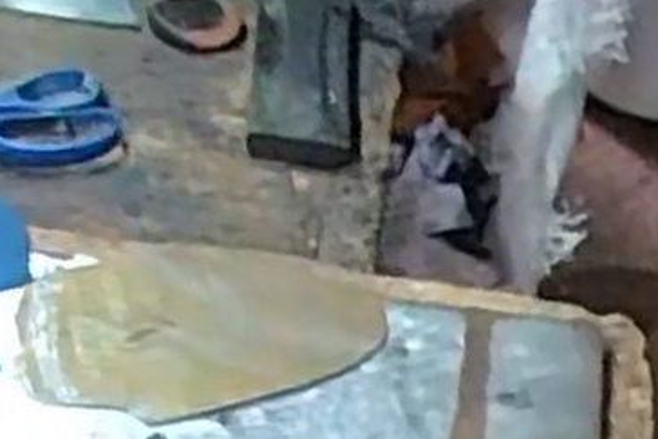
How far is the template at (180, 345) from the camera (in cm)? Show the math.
Edges: (18, 333), (388, 333)
Real size ≈ 14.8 cm
Size in the image = 388 - 18 = 370 px
Focal length ≈ 1310 px
Depth = focal length × real size / size in the image = 1310 × 14.8 / 370 = 52.4 cm
